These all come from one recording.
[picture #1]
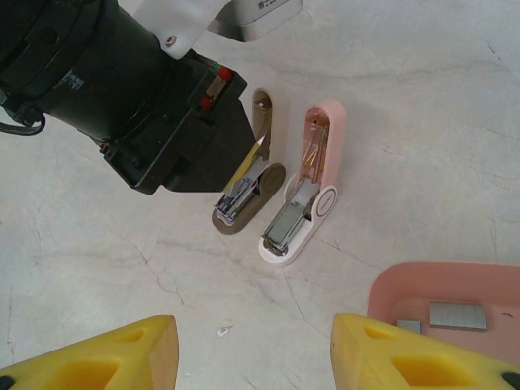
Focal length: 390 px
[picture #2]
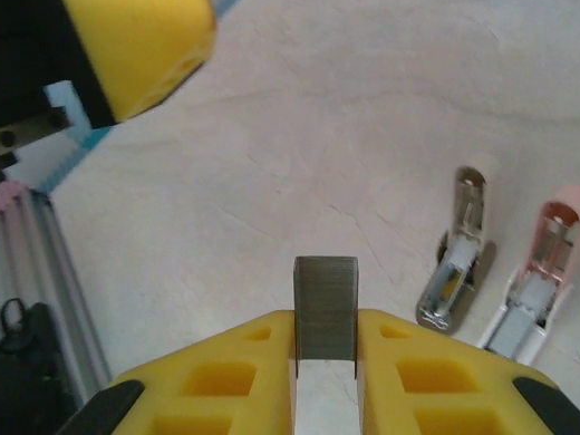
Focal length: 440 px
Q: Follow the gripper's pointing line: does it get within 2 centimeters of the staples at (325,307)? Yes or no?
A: yes
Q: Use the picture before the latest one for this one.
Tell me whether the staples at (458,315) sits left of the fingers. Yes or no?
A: no
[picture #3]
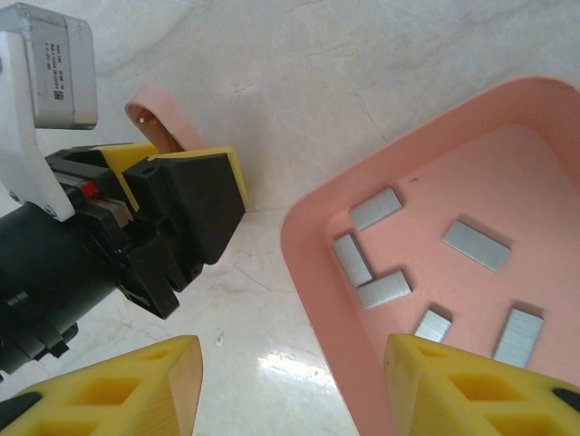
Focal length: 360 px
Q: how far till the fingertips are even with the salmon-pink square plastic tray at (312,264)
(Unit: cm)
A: Around 8.7 centimeters to go.
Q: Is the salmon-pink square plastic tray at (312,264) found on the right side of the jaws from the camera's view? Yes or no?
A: yes
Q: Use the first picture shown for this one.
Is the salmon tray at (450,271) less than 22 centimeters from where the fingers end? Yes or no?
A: yes
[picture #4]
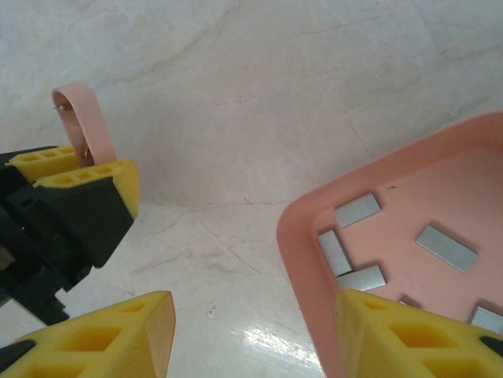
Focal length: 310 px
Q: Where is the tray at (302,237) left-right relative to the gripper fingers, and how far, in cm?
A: I'd say 3.3 centimeters to the right.
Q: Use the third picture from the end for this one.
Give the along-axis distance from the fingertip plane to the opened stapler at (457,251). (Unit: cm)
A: 14.6 centimeters from the fingertips.
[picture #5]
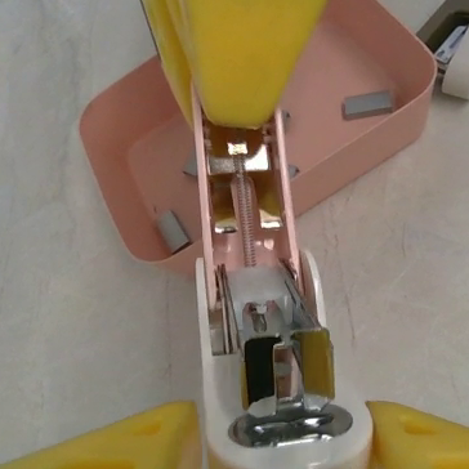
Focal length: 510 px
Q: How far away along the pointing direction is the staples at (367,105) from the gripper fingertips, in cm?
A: Around 22.9 centimeters forward.
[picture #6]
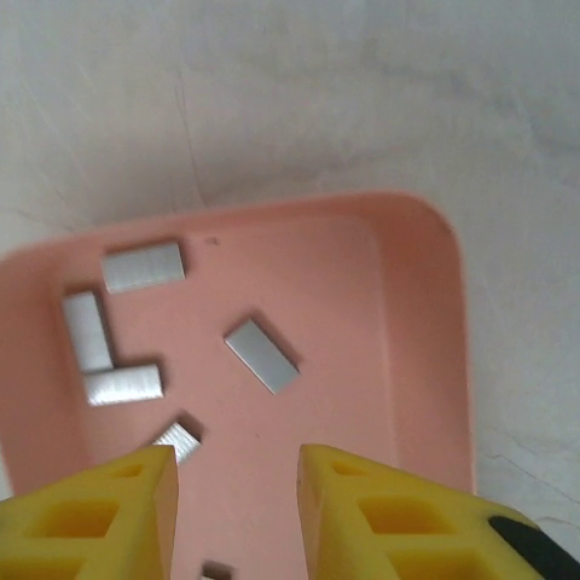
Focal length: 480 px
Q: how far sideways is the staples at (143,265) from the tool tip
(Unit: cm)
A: My estimate is 3.0 centimeters to the left.
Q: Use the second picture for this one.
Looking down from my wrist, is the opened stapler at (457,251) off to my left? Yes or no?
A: no
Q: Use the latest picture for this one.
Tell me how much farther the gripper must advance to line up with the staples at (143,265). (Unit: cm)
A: About 7.8 centimeters along the axis.
